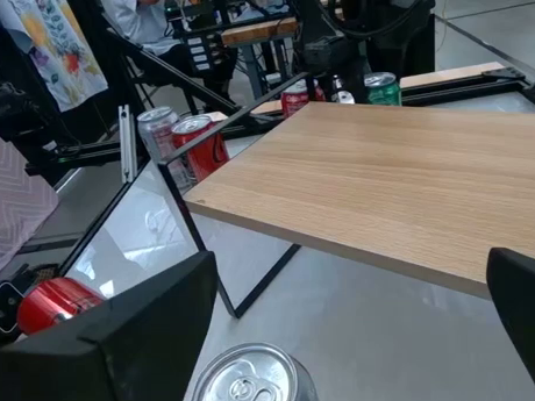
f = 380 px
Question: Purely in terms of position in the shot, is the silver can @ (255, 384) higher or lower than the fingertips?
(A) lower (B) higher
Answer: A

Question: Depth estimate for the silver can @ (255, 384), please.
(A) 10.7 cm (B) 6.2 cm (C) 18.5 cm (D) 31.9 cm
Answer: C

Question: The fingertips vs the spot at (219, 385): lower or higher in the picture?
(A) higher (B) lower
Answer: A

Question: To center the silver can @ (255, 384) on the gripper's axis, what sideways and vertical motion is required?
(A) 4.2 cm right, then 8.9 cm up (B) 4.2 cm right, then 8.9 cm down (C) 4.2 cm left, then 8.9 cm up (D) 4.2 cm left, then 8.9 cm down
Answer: D

